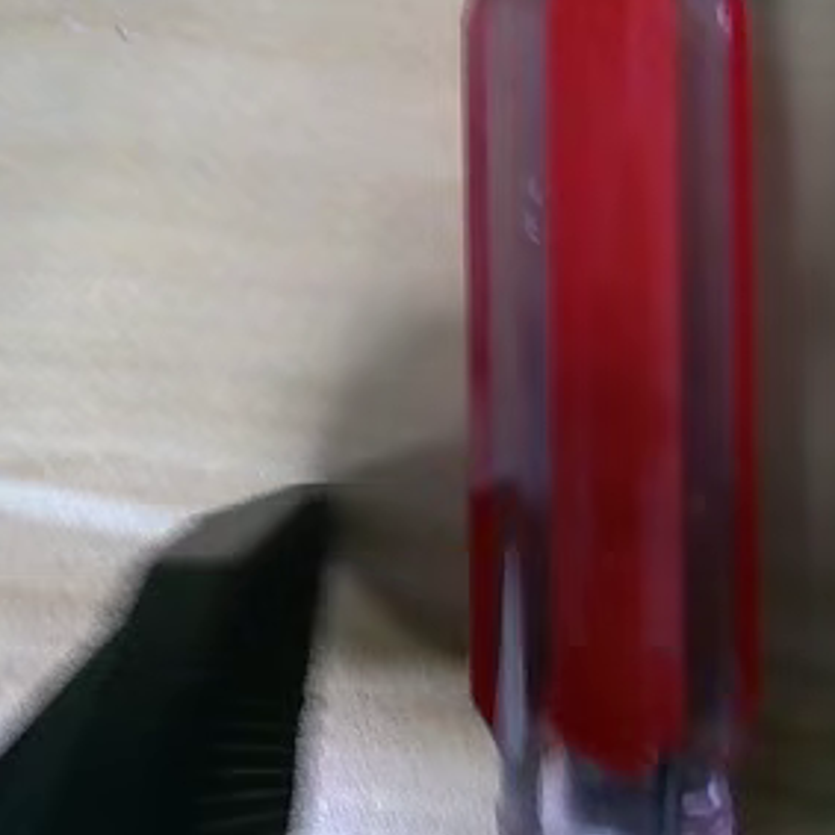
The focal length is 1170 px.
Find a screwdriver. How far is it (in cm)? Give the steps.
Location: (606, 39)
Edge pixels: (472, 526), (755, 523)
Size in the image = sqrt((755 - 472)^2 + (526 - 523)^2) = 283 px
True size ≈ 2.2 cm
Distance from the camera = focal length * true size / size in the image = 1170 * 2.2 / 283 = 9.1 cm
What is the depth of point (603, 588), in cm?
8.7
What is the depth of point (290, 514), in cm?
9.1
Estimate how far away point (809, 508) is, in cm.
10.1
